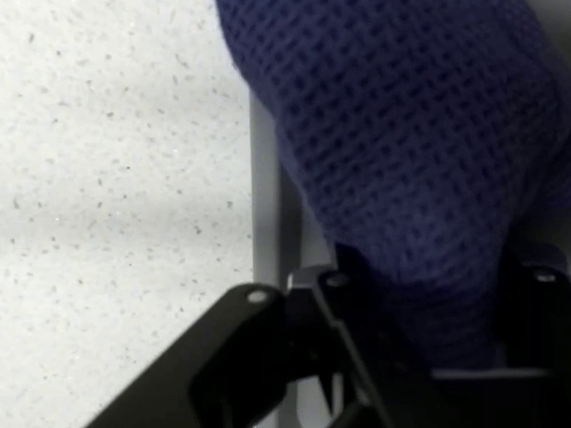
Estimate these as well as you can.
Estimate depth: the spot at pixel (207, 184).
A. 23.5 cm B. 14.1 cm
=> A.
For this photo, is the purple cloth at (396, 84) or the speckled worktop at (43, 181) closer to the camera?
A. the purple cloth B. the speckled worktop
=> A.
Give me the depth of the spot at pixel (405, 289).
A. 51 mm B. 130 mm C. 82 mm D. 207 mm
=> B.
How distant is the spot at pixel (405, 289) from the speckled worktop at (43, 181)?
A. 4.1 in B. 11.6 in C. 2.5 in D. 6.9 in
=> D.
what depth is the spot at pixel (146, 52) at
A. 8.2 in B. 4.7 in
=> A.
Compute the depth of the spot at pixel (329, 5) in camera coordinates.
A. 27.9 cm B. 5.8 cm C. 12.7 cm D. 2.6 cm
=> C.
